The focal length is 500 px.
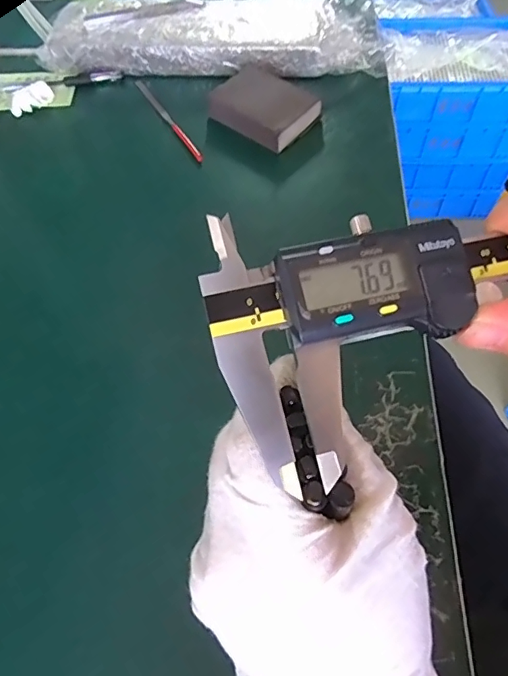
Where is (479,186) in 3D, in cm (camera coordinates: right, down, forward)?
(57.0, -38.3, 126.1)

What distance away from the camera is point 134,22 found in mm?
552

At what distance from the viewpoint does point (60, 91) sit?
553mm

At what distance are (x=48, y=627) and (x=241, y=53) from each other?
64.8 cm

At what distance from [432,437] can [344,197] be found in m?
0.237

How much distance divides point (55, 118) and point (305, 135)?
273 millimetres

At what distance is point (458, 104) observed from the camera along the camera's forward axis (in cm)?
110.7

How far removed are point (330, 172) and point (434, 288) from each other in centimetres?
35.7

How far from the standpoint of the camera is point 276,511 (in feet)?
0.482

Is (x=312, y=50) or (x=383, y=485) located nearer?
(x=383, y=485)

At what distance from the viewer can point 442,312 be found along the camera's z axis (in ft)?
0.501

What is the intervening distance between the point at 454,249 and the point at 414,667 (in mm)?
132

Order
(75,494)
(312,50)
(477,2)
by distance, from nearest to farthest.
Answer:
(312,50) → (75,494) → (477,2)

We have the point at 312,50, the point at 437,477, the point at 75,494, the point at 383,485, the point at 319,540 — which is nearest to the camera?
the point at 319,540

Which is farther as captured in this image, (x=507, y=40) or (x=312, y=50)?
(x=507, y=40)

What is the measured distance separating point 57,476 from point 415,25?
1270mm

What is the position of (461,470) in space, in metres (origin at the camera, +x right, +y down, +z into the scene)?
(0.191, 0.122, 0.462)

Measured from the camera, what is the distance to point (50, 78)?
0.564 metres

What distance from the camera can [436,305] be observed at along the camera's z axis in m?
0.152

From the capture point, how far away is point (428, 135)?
3.847ft

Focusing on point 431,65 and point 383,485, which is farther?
point 431,65

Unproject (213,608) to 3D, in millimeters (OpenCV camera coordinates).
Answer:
(-13, 89, 166)

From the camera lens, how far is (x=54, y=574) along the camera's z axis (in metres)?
0.603
